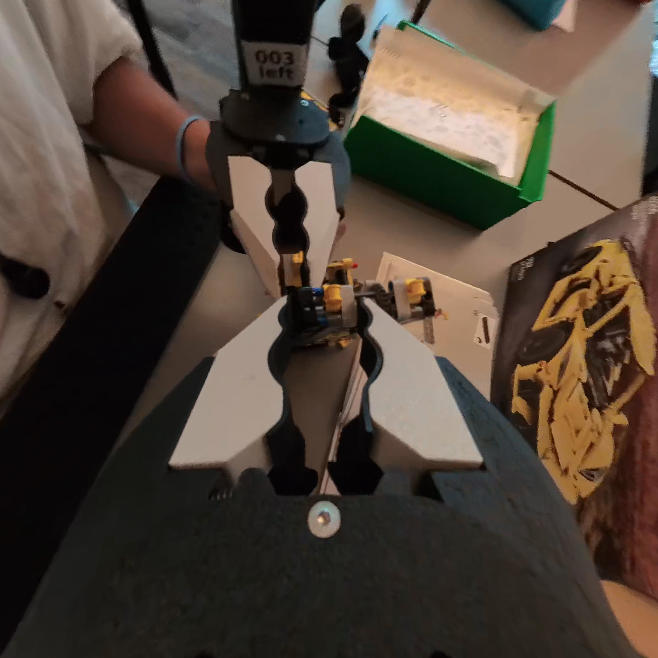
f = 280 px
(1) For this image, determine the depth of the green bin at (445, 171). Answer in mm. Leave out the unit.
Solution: 396
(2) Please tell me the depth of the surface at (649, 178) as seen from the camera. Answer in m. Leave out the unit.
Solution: 0.795
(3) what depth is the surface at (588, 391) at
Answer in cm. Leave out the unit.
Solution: 28.9
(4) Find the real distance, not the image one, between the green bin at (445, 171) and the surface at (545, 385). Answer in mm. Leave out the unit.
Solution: 316
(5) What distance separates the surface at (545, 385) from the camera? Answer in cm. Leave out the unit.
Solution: 33.6
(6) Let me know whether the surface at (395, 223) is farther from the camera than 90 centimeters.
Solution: No.
